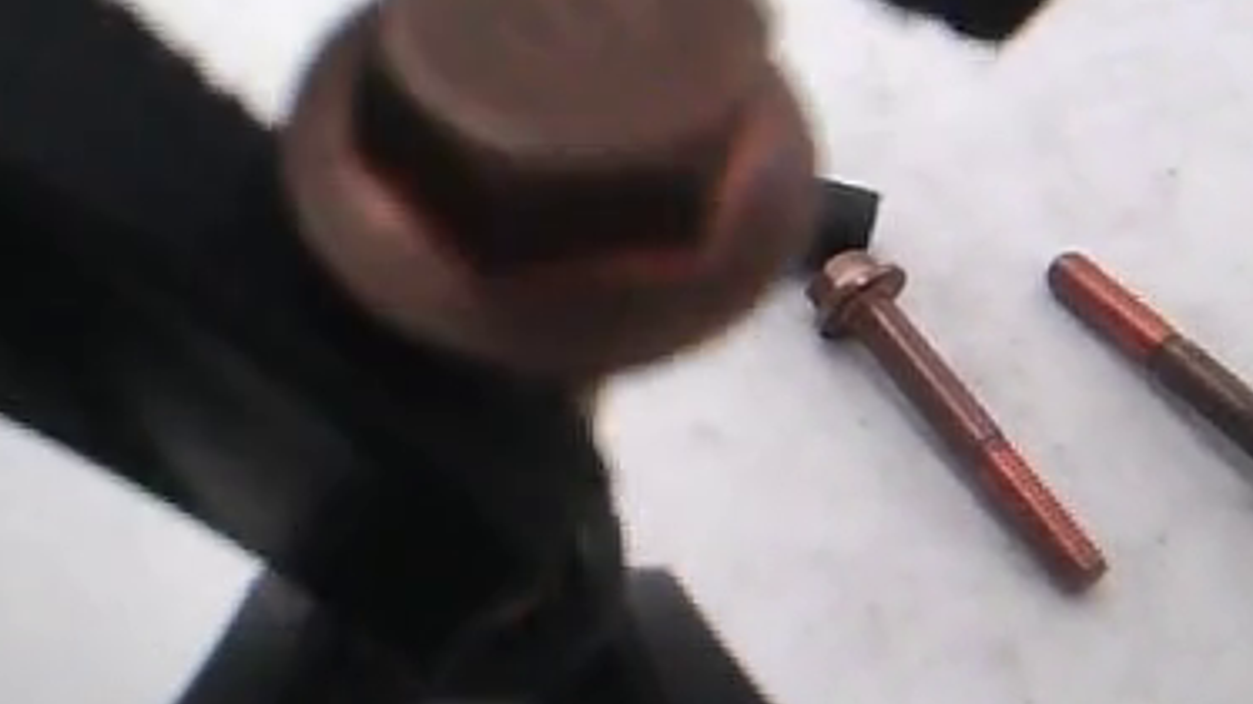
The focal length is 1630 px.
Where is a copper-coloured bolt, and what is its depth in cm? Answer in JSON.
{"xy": [855, 289], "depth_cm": 31.9}
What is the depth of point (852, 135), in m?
0.37
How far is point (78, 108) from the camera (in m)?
0.07
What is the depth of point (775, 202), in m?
0.06
